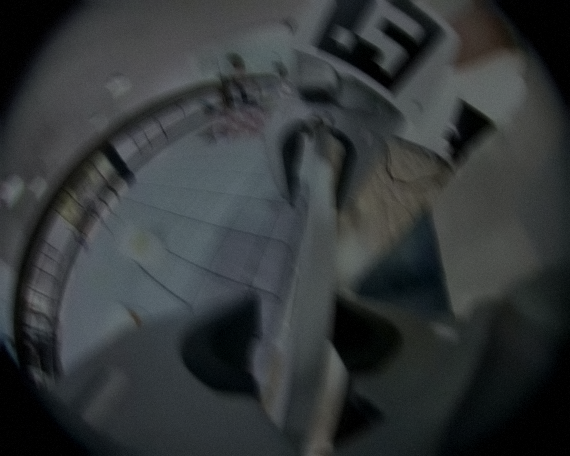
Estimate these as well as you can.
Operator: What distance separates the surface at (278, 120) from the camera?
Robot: 9.7 centimeters
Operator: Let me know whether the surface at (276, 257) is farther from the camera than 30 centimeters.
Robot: Nope
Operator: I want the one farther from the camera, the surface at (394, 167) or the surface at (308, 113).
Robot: The surface at (394, 167)
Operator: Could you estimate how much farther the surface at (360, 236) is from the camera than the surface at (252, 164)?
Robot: 68.7 centimeters
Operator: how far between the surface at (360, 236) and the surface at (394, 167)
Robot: 146.6 centimeters
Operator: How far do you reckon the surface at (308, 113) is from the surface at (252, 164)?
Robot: 23.6 centimeters
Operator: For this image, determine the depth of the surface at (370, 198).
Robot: 120.2 centimeters
